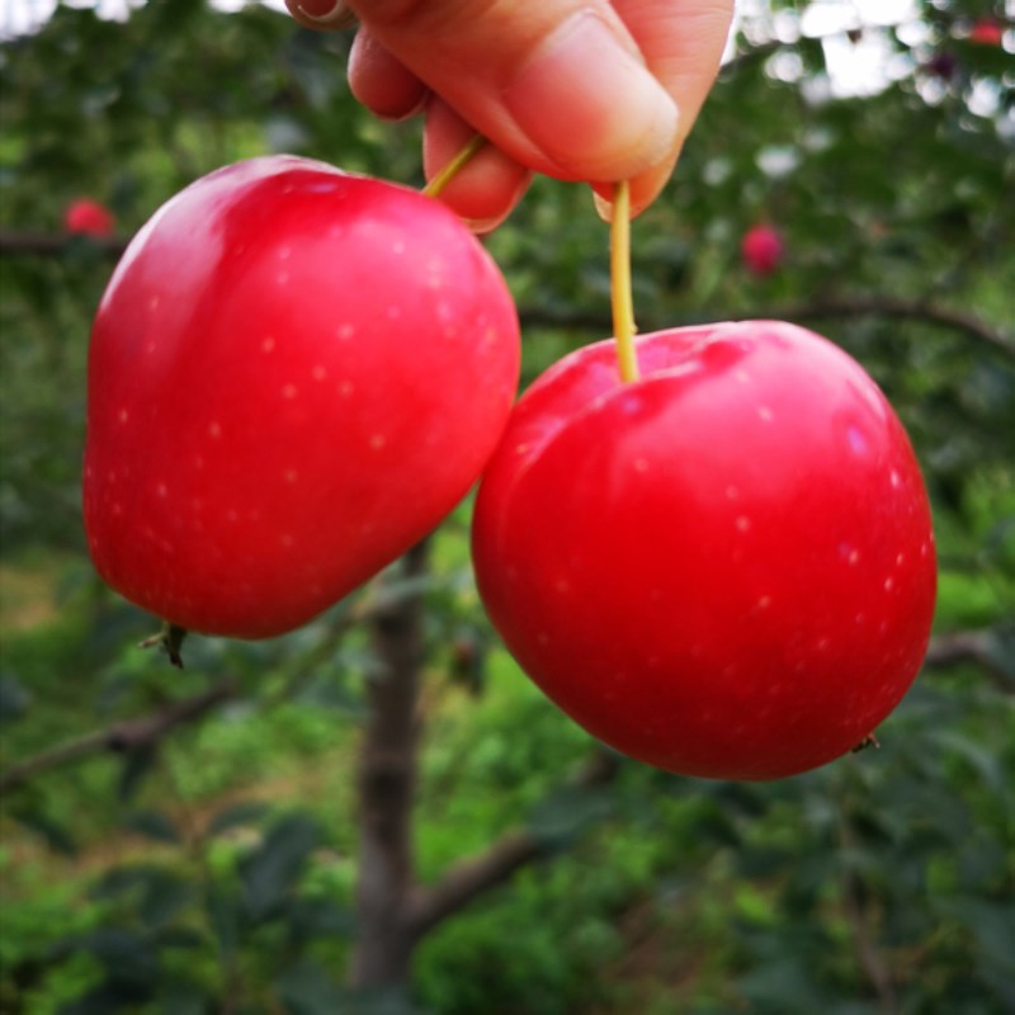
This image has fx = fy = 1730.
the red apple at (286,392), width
47 mm

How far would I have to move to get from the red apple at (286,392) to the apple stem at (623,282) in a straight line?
33 mm

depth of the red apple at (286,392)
161 mm

